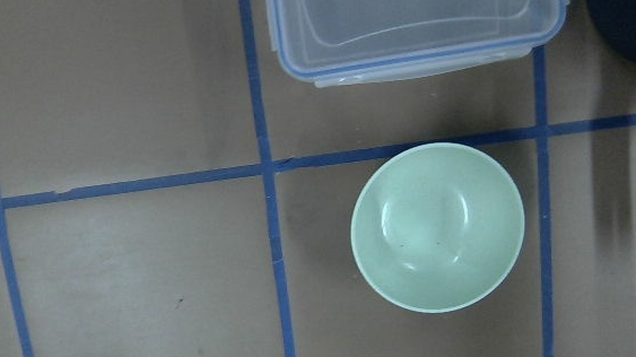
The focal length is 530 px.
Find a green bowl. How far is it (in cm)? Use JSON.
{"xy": [438, 218], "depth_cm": 46.0}
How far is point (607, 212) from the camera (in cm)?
46.1
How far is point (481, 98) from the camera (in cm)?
44.7
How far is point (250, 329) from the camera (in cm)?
48.8
